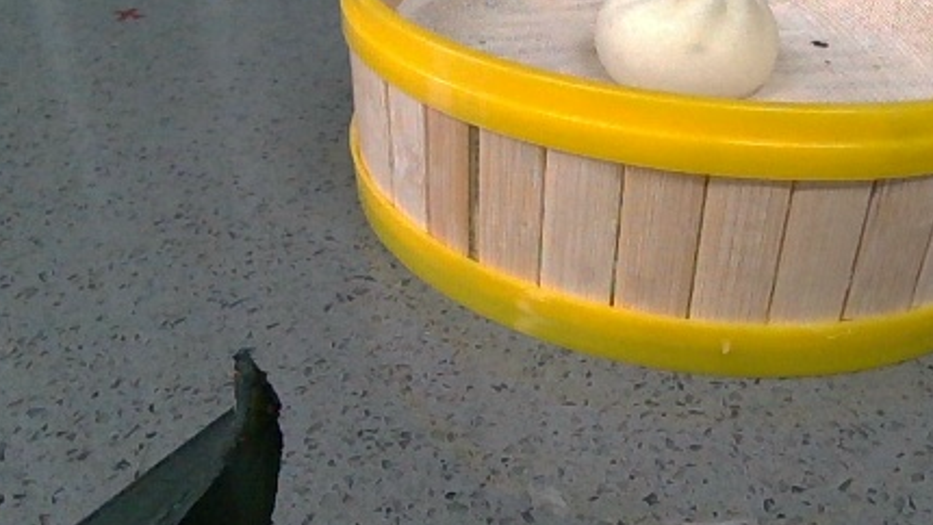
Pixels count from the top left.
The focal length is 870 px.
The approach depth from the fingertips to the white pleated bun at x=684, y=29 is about 175 mm.
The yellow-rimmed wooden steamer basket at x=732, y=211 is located 86 mm from the end effector's fingertips.
